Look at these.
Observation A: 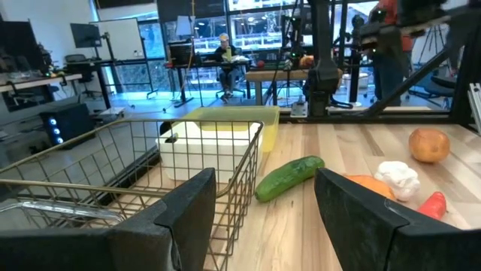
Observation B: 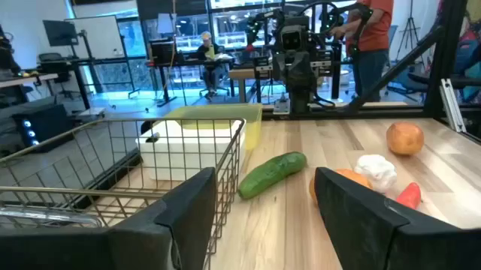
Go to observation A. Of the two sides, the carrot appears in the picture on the right.
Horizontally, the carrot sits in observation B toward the right.
